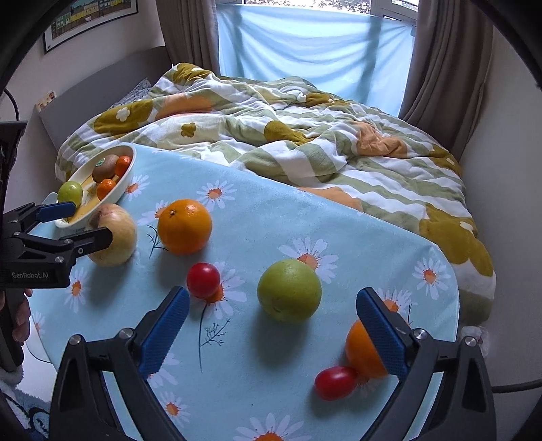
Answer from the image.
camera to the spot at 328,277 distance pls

7.7 in

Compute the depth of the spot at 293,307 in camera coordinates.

5.6 in

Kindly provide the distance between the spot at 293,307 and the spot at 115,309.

7.5 in

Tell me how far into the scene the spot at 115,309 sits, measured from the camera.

6.7 in

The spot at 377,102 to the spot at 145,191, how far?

54.1 in

